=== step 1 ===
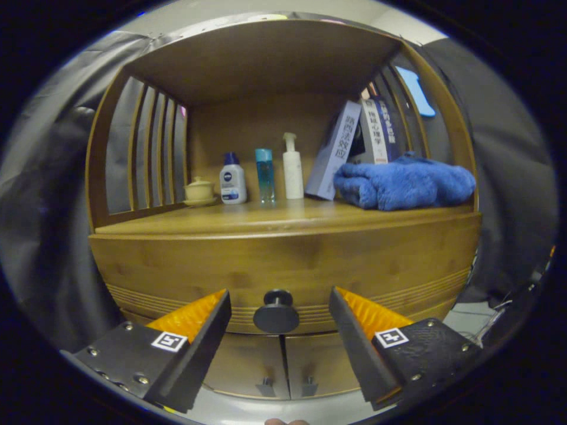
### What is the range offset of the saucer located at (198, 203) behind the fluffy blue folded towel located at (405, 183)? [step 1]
about 25.5 centimetres

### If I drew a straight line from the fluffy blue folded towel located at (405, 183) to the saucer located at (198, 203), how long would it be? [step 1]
about 41.6 centimetres

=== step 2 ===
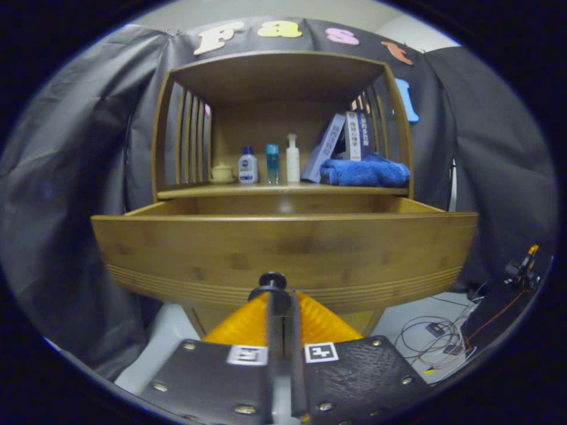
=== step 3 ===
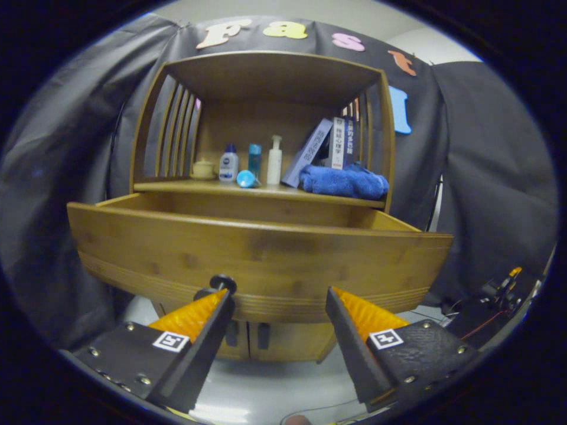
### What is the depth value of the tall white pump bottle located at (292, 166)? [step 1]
about 45.4 centimetres

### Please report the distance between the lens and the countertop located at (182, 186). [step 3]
about 34.4 centimetres

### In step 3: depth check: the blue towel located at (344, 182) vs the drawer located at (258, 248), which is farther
the blue towel

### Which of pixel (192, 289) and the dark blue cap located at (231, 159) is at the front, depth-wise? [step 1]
pixel (192, 289)

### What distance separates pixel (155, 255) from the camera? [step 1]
about 17.2 centimetres

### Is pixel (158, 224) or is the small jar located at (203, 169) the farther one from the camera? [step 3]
the small jar located at (203, 169)

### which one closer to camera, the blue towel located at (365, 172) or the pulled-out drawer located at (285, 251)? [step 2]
the pulled-out drawer

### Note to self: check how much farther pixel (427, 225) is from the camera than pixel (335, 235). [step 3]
about 70.8 centimetres

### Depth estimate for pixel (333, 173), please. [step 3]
about 35.1 centimetres

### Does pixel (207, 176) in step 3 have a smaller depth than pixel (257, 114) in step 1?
no

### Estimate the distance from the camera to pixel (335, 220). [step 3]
about 48.0 centimetres

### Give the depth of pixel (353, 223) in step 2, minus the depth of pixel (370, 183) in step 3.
-18.9 centimetres

